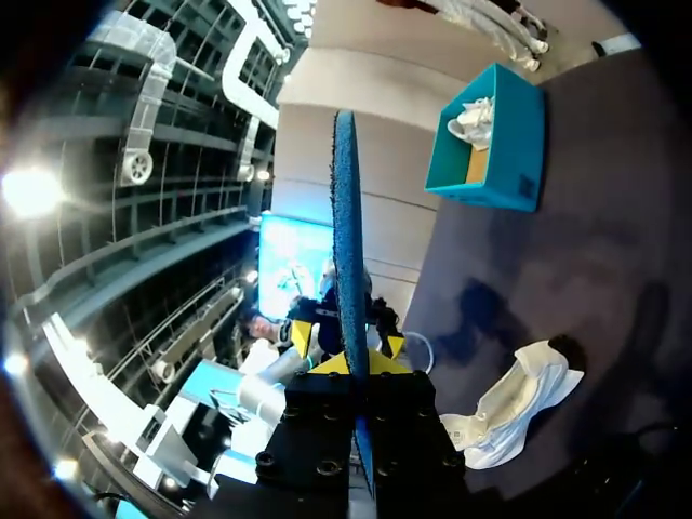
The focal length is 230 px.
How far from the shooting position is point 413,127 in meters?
1.39

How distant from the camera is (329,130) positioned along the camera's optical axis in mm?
1500

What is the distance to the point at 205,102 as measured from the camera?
302.5 cm

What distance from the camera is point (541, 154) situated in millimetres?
310

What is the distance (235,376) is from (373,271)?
7.180 ft

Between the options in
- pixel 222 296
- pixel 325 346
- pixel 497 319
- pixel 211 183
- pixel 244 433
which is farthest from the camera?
pixel 222 296

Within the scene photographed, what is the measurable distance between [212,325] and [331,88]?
5509 millimetres

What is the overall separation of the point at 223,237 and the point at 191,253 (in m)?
1.07

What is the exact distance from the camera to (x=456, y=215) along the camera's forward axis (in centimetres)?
72.0

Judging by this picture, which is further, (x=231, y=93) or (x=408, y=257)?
(x=231, y=93)

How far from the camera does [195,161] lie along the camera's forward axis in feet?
11.68

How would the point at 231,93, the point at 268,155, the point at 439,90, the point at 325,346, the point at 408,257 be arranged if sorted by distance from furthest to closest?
the point at 268,155
the point at 231,93
the point at 408,257
the point at 439,90
the point at 325,346

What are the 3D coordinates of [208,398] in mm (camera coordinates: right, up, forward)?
(-1727, -1495, 1816)

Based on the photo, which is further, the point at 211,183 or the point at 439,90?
the point at 211,183

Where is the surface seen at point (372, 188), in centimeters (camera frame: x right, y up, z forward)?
(9.8, 66.3, 186.9)

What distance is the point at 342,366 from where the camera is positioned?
0.319 ft

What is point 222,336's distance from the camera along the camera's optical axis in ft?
16.43

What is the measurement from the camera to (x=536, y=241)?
1.115ft

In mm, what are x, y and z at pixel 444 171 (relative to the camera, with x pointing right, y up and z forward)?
(274, 310, 664)

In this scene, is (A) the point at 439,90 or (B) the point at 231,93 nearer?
(A) the point at 439,90

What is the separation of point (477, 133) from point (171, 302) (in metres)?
5.13

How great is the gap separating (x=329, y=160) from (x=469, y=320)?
5.361ft

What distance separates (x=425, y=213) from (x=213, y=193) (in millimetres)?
5018
